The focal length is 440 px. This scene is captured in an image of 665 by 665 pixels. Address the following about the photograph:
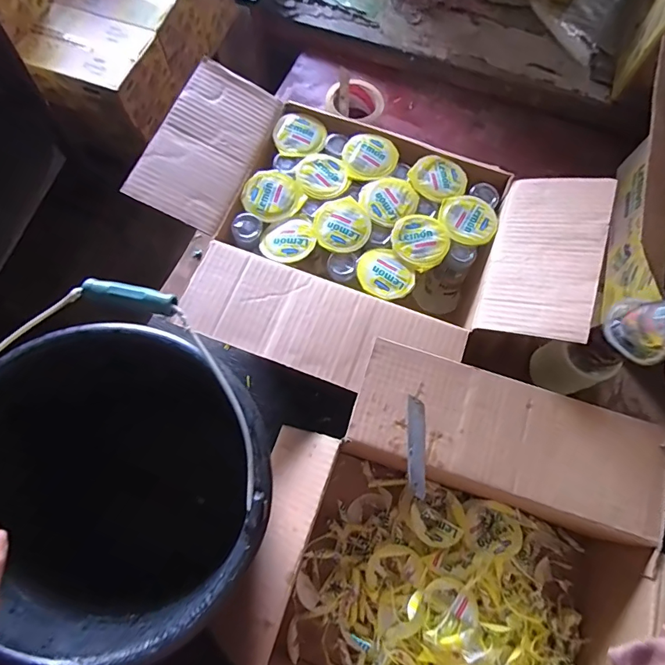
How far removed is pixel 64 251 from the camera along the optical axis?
1.57 metres

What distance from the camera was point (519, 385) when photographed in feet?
1.57

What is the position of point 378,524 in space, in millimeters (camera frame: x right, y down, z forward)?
(56, 234, 533)

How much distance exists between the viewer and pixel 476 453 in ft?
1.51

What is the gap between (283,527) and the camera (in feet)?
1.50

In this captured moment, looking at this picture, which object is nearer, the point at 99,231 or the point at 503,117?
the point at 503,117

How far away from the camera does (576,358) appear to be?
548mm

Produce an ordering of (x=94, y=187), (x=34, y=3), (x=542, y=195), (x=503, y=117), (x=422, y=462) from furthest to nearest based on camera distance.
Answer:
(x=94, y=187) > (x=34, y=3) > (x=503, y=117) > (x=542, y=195) > (x=422, y=462)

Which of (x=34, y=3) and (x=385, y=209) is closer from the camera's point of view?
(x=385, y=209)

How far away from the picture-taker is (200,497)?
23.15 inches

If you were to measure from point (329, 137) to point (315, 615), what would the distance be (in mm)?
611

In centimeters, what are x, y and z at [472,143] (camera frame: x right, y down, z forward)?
(24.9, -33.6, 77.4)

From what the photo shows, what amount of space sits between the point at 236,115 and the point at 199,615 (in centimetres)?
57.0

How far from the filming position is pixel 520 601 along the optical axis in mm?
483

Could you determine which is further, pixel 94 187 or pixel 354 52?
pixel 94 187

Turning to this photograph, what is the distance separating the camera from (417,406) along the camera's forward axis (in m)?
0.47

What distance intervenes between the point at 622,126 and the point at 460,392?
0.60 meters

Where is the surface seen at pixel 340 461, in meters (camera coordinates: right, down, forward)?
(0.011, 0.170, 0.577)

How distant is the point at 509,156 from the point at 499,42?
0.751 ft

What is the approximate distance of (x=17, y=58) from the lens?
107.7cm

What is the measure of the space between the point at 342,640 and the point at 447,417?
0.28m

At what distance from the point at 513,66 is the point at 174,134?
63.0 centimetres

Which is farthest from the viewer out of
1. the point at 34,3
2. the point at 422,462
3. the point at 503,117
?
the point at 34,3
